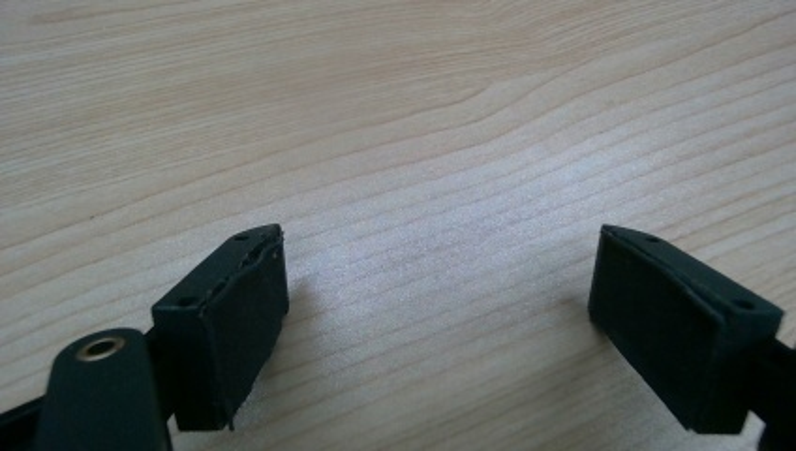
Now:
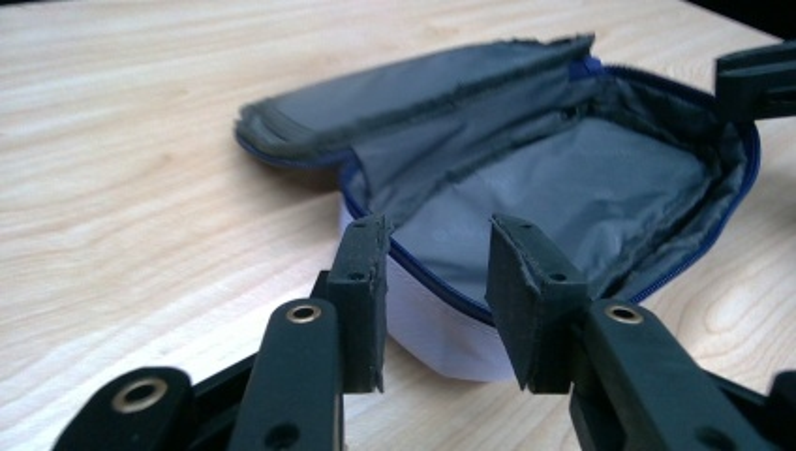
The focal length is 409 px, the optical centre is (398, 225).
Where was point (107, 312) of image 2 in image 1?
[529, 62]
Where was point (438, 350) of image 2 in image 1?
out of view
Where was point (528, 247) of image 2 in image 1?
on the gripper
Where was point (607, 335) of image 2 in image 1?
on the gripper
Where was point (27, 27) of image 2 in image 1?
out of view
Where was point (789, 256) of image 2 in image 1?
out of view
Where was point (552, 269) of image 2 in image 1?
on the gripper
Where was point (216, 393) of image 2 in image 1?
on the gripper
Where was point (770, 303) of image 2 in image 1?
out of view
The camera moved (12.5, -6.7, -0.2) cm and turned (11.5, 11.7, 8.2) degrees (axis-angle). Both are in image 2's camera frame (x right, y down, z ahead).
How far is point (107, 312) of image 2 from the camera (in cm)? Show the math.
Same point in image 1: (529, 62)
Lens distortion: small
Without the rotation = (529, 62) rotated by (-11.5, -11.7, -8.2) degrees = (420, 146)
Disparity in x = 420 - 107 = 313 px
Pixels from centre = 420 - 398 = 22 px
Depth = (focal length × move right - pixels from centre × move ahead) / disparity = (409 × 12.5 - 22 × (-0.2)) / 313 = (5112.5 - (-4.4)) / 313 = 5116.9 / 313 = 16.3 cm
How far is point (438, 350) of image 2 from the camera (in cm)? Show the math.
Same point in image 1: out of view, so can't triangulate
Depth ≈ 13.4 cm
